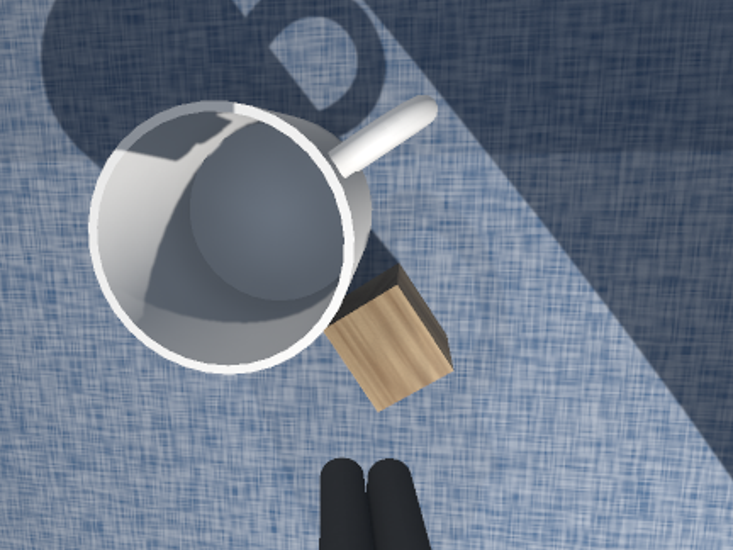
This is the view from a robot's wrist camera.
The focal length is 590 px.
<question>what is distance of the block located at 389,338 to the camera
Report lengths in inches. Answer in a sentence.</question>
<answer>The z-distance from the camera to the block located at 389,338 is 9 in.</answer>
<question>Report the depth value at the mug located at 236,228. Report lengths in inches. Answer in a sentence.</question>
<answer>Looking through the camera, the mug located at 236,228 is about 10 in away.</answer>
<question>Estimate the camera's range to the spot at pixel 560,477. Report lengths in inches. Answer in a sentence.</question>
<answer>The spot at pixel 560,477 sits 11 in from the camera.</answer>
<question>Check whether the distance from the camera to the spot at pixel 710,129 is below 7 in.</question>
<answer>No.</answer>
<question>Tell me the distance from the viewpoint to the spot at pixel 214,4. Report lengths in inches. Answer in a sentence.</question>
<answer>The depth of the spot at pixel 214,4 is 10 in.</answer>
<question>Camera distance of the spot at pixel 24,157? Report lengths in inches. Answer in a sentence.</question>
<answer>The spot at pixel 24,157 has a depth from the camera of 10 in.</answer>
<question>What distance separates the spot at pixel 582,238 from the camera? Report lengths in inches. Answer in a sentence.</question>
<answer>From the lens, the spot at pixel 582,238 is about 10 in away.</answer>
